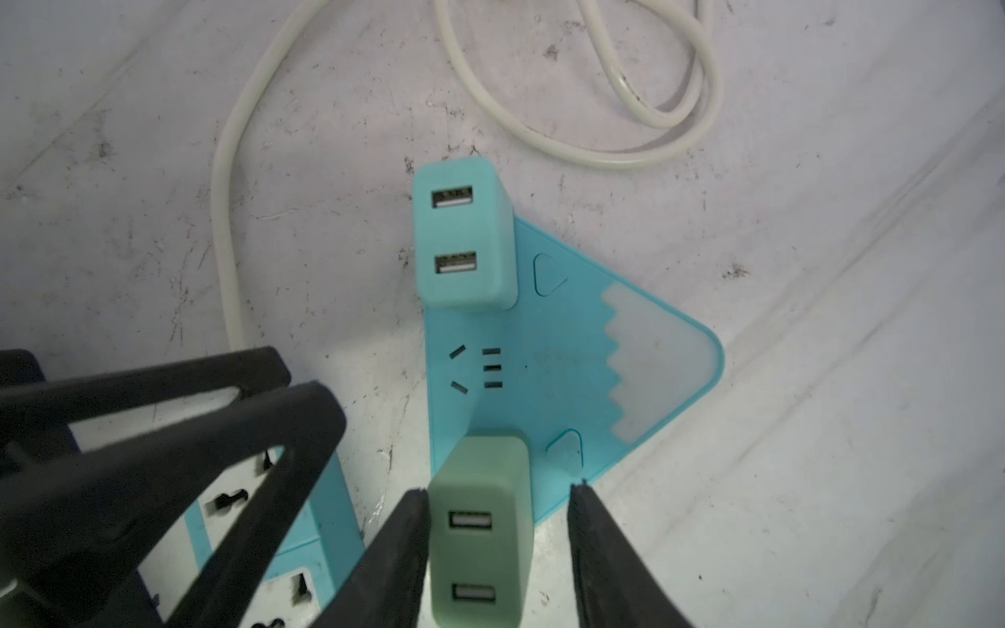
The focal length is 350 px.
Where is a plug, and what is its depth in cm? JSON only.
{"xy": [466, 240], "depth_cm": 10.1}
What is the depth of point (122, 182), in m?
0.179
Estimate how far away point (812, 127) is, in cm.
19.1
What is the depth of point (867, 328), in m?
0.184
